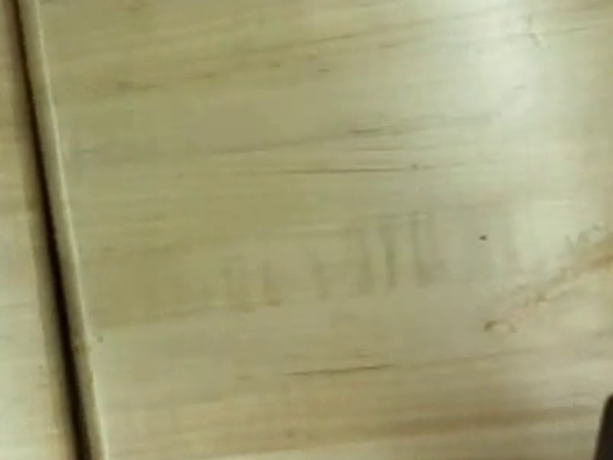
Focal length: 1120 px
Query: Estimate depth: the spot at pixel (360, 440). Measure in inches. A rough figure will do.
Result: I'd estimate 16in.
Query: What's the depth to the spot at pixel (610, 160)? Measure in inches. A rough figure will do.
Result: The camera is 15in from the spot at pixel (610, 160).
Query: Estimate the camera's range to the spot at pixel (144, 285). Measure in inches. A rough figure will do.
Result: I'd say 15in.
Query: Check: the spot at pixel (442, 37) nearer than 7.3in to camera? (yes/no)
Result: No.
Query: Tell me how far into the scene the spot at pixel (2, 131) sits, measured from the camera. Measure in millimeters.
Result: The depth is 361mm.
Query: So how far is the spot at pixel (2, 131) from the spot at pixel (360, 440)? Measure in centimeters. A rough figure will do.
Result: Roughly 16cm.
